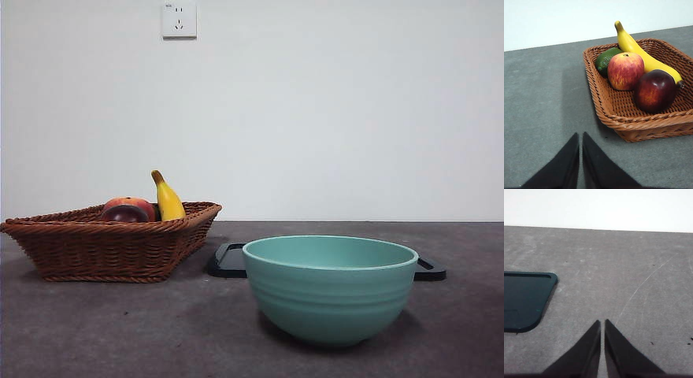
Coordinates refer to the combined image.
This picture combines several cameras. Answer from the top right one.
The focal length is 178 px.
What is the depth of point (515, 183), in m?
0.228
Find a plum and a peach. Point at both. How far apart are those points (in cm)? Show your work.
Plum: at (655, 90), depth ≈ 26.5 cm
Peach: at (625, 71), depth ≈ 32.1 cm
Offset in the image plane ≈ 4.7 cm
Depth offset = 32.1 - 26.5 = 5.6 cm
Straight-line distance = √(offset in the image plane² + depth offset²) = √(4.7² + 5.6²) = 7.3 cm
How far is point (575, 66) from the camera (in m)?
0.512
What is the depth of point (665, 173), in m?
0.218
